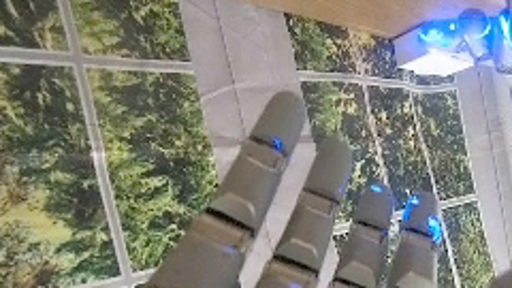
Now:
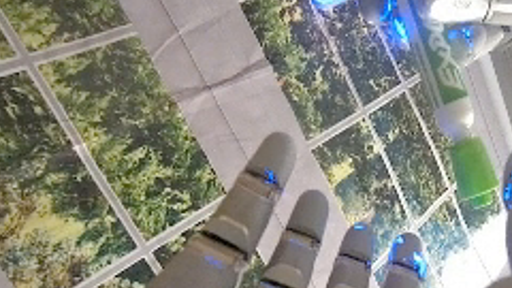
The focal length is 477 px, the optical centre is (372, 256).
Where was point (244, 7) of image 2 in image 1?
[303, 85]
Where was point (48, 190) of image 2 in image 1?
[47, 186]
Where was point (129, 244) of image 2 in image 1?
[112, 269]
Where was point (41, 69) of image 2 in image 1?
[88, 72]
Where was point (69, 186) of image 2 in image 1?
[72, 189]
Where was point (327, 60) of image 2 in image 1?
[369, 157]
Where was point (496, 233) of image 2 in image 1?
out of view
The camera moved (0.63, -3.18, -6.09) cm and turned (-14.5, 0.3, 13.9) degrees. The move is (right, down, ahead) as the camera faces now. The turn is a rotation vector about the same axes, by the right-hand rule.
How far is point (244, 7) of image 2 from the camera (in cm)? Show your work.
Match in image 1: (303, 85)
Lens distortion: small, but non-square pixels can throw off triangulation
Estimated depth ≈ 63.8 cm
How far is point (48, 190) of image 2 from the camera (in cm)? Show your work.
Match in image 1: (47, 186)
Lens distortion: small, but non-square pixels can throw off triangulation
Estimated depth ≈ 47.1 cm
